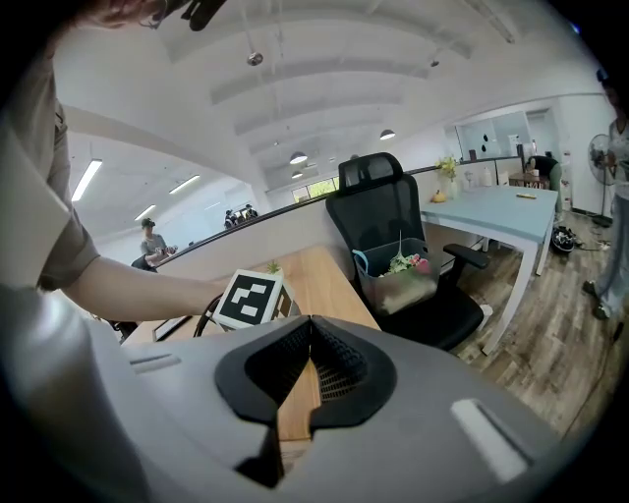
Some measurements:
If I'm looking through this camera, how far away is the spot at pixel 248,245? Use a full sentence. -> The depth of the spot at pixel 248,245 is 86.6 cm.
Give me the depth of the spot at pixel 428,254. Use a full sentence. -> The distance between the lens and the spot at pixel 428,254 is 61.6 cm.
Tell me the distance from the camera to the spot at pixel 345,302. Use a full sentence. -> The camera sees the spot at pixel 345,302 at a depth of 38.4 cm.
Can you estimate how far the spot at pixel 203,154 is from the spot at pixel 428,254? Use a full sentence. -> In the real scene, the spot at pixel 428,254 and the spot at pixel 203,154 are separated by 287.5 cm, point to point.
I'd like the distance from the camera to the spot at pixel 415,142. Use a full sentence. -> The z-distance from the camera to the spot at pixel 415,142 is 421.2 cm.
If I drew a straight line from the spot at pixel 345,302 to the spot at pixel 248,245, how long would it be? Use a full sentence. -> The vector from the spot at pixel 345,302 to the spot at pixel 248,245 has a length of 70.1 cm.
